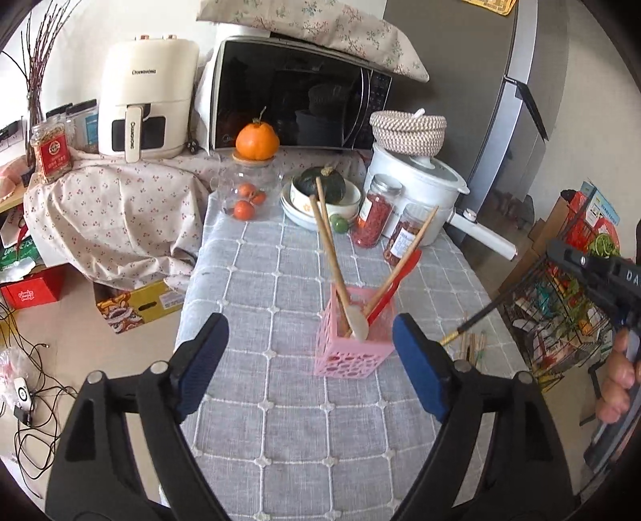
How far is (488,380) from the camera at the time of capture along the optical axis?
0.197ft

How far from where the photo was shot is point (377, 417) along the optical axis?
24.3 cm

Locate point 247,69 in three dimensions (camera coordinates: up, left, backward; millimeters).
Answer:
(354, 121, -373)

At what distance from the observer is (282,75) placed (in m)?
0.414

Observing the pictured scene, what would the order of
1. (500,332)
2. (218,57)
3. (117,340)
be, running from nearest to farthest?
(218,57) < (500,332) < (117,340)

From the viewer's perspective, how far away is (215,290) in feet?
1.130

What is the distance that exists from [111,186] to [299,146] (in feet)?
1.468

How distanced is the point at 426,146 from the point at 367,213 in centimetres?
18.8

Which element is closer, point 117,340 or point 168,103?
point 168,103

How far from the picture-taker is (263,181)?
1.573 feet

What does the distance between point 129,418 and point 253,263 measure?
0.509 metres

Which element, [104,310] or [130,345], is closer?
[104,310]

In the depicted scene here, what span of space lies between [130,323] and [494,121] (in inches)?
44.71

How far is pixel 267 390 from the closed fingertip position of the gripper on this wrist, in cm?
18.2

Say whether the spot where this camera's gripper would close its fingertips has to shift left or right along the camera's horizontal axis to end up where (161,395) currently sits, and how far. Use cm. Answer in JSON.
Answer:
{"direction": "left", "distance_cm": 4.5}

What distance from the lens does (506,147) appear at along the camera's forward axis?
0.449m

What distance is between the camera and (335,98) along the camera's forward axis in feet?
1.671

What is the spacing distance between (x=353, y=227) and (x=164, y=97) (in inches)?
19.50

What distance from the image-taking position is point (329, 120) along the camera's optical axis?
0.548m

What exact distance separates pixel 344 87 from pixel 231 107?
0.903 feet

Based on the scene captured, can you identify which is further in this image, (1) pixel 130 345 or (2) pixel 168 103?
(1) pixel 130 345

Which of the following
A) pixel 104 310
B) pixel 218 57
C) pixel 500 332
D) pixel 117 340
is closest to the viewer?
pixel 218 57

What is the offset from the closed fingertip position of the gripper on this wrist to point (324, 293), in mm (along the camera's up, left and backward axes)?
(-31, -23, -254)

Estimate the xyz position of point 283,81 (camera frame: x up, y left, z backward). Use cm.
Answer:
(35.7, 5.5, -42.5)

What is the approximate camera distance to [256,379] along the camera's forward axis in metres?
0.260

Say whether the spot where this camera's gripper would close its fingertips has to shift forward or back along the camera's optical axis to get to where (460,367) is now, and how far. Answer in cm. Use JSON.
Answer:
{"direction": "back", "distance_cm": 6.2}

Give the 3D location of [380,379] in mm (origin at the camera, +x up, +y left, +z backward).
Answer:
(-168, -94, -286)
